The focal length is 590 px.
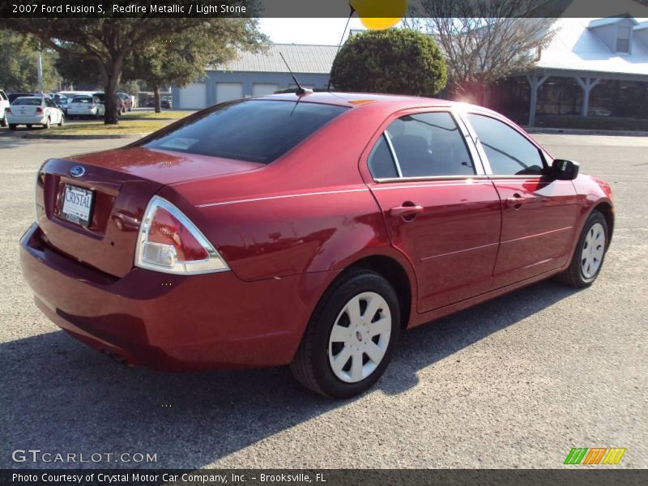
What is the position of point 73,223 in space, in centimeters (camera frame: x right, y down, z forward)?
(-128, -10, 302)

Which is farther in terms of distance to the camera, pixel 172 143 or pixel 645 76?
pixel 645 76

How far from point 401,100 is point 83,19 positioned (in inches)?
819

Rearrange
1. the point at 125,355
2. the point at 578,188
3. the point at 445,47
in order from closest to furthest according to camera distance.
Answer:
1. the point at 125,355
2. the point at 578,188
3. the point at 445,47

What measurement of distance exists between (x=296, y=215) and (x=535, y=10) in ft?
117

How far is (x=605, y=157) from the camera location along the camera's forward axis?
19.3 meters

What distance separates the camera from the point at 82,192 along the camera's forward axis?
2.97 meters

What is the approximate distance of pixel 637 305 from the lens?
4969mm

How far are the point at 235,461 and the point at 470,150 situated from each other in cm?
252

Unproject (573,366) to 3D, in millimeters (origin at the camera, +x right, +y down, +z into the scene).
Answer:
(1593, 788, 3764)

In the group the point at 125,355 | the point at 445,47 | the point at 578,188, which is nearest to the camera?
the point at 125,355

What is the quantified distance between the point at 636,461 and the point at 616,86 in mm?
45490

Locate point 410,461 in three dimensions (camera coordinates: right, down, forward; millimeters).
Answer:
(399, 1009, 2729)

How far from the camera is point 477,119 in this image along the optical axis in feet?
13.8

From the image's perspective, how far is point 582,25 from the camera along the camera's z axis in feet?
146

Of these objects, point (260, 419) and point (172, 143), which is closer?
point (260, 419)

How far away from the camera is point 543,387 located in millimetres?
3477

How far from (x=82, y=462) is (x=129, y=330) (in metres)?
0.61

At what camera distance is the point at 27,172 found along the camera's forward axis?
11.6 metres

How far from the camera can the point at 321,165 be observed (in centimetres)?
309

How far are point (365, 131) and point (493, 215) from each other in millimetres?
1126

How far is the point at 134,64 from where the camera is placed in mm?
39125
